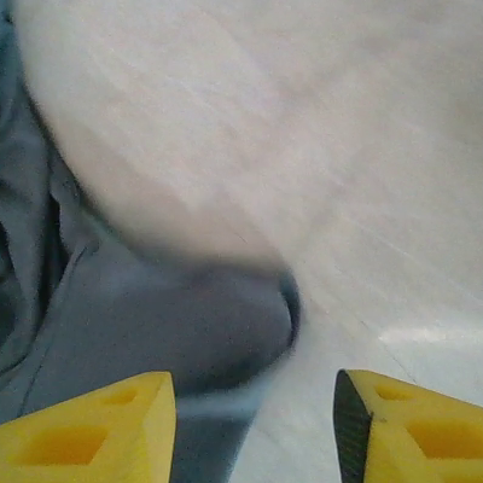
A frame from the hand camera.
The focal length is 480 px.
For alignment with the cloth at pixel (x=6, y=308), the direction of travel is left.
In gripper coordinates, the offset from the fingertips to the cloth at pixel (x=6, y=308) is 13.2 cm left, 8.5 cm down and 13.9 cm forward.
